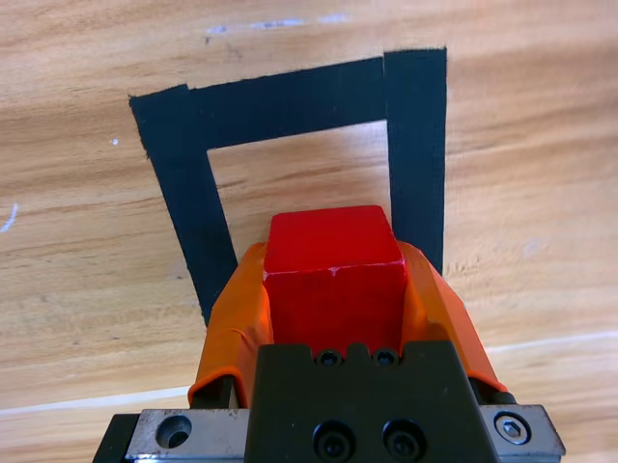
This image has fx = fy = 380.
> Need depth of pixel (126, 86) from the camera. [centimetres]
12.1 cm.
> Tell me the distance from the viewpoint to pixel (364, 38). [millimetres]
116 mm.
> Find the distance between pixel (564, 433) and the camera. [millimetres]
205 mm.
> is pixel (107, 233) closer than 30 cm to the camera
Yes.
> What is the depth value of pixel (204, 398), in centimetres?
8.4 cm.
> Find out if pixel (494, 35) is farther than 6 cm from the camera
Yes.
